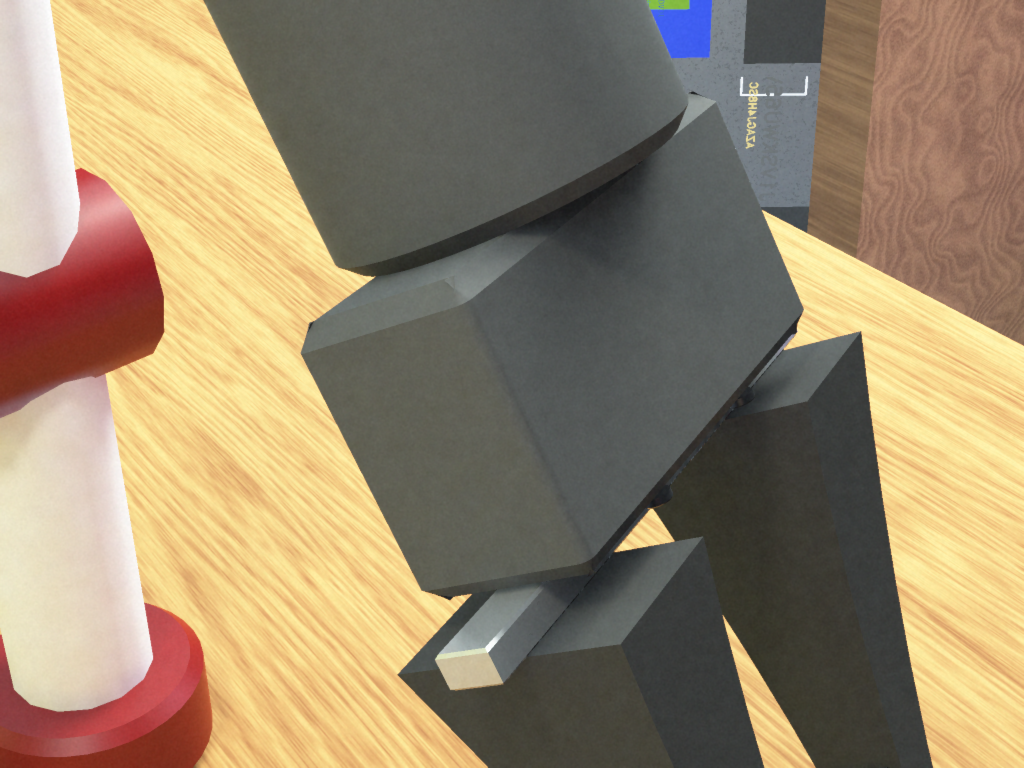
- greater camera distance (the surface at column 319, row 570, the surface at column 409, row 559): surface at column 319, row 570
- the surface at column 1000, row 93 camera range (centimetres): 175
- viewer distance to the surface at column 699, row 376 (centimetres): 26
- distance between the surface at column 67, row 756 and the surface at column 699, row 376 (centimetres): 33
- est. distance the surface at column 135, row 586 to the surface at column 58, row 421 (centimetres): 7
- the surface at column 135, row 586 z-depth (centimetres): 53
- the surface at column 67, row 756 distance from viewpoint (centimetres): 52
